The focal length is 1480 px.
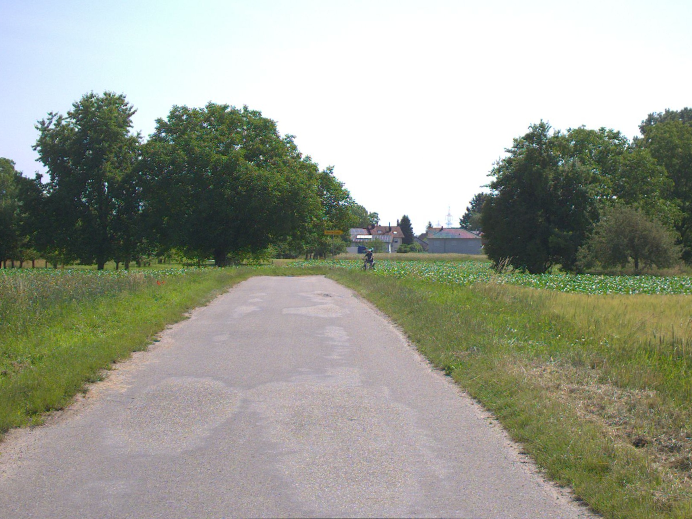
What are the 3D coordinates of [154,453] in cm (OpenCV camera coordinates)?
(-132, 132, 1020)

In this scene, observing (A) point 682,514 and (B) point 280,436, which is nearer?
(A) point 682,514

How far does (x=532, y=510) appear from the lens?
825 cm

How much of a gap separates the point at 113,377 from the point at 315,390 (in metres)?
2.40

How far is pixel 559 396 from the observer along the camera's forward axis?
12769mm

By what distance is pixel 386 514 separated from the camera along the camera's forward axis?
8.06 metres

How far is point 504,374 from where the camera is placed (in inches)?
581

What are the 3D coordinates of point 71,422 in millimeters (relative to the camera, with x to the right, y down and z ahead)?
(-2335, 1375, 12616)

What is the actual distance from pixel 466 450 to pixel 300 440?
121 centimetres

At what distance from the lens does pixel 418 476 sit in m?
9.32

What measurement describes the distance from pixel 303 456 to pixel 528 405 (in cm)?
291

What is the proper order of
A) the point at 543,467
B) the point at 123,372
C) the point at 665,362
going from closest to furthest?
the point at 543,467 < the point at 665,362 < the point at 123,372

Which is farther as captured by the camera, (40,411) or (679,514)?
(40,411)

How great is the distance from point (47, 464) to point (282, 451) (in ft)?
5.17

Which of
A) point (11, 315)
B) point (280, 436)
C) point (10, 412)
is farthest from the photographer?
point (11, 315)

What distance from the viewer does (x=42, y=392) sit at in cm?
1309

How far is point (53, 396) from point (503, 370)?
15.2ft

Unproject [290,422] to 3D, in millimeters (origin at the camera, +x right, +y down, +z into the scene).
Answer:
(-436, 1276, 11693)

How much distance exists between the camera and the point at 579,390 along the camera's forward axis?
13.2 meters

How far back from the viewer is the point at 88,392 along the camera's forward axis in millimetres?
14043

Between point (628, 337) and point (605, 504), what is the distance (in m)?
9.28

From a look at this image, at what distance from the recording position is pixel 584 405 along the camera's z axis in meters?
11.8

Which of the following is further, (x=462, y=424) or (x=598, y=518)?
(x=462, y=424)
